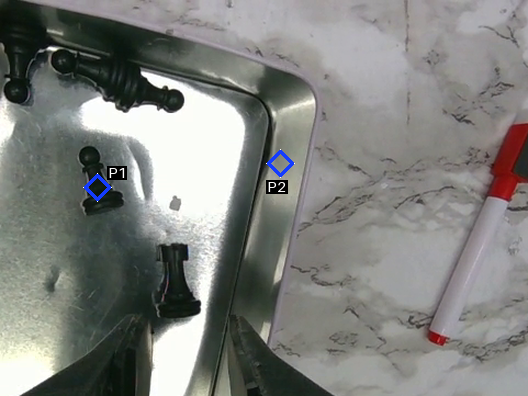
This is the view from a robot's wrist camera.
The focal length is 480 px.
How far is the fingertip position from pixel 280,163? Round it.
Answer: 0.08 m
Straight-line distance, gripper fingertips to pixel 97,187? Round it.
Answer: 0.06 m
